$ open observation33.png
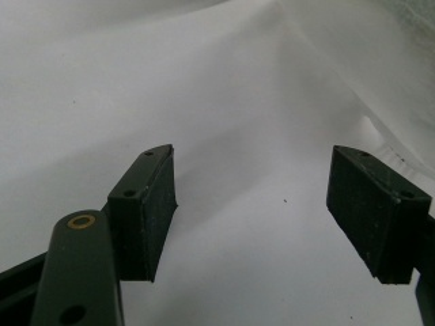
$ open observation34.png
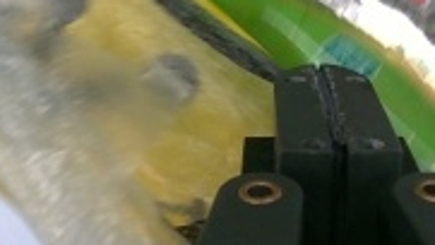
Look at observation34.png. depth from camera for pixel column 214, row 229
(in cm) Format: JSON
{"value_cm": 6.6}
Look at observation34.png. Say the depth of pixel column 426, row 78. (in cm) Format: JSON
{"value_cm": 10.6}
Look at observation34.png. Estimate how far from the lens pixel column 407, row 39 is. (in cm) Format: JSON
{"value_cm": 11.0}
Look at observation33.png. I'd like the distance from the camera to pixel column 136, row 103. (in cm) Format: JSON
{"value_cm": 13.6}
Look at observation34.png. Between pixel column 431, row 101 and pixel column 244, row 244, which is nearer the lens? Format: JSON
{"value": "pixel column 244, row 244"}
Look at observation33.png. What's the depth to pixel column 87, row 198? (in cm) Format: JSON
{"value_cm": 11.6}
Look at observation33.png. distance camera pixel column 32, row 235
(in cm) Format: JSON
{"value_cm": 10.6}
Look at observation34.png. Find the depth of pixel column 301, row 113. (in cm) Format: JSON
{"value_cm": 8.6}
